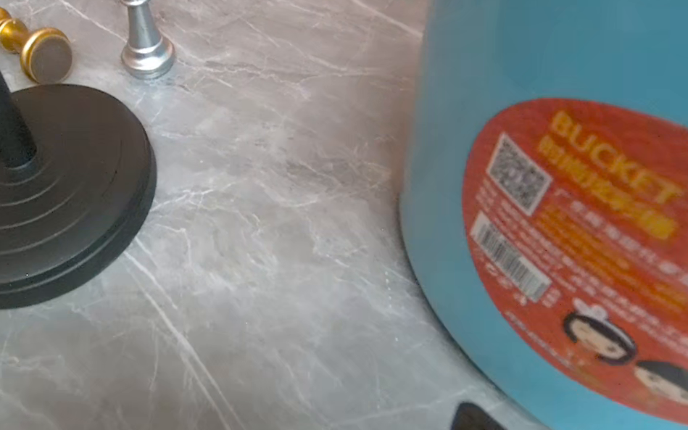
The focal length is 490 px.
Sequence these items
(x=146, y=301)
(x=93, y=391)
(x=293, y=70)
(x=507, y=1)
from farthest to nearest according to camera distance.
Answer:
1. (x=293, y=70)
2. (x=146, y=301)
3. (x=93, y=391)
4. (x=507, y=1)

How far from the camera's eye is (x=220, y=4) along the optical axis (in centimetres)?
29.7

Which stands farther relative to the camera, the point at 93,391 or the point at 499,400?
the point at 499,400

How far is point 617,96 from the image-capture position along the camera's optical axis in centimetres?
9.7

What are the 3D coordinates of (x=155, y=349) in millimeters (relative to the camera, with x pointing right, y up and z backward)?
(-69, -46, -172)

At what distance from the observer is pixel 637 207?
106 mm

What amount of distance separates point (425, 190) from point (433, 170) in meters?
0.01

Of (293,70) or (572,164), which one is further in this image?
(293,70)

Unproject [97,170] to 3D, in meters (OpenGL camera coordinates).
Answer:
(-0.107, 0.017, -0.192)

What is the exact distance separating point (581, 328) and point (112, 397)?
138mm

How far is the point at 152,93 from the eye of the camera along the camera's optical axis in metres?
0.24

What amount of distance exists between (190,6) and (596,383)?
0.27 meters

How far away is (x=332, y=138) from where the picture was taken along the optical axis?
242 millimetres

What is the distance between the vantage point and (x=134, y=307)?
0.18 m

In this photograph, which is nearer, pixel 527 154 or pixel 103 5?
pixel 527 154

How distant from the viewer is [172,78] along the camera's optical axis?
0.25 meters

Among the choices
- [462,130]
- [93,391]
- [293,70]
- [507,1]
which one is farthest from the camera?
[293,70]

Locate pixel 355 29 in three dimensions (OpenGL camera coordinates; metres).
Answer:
(0.005, 0.105, -0.294)

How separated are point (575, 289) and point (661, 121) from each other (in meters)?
0.04

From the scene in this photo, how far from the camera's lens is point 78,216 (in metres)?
0.18

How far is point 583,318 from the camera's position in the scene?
132 millimetres

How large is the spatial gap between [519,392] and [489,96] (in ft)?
0.30

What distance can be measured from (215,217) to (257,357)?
0.06 m
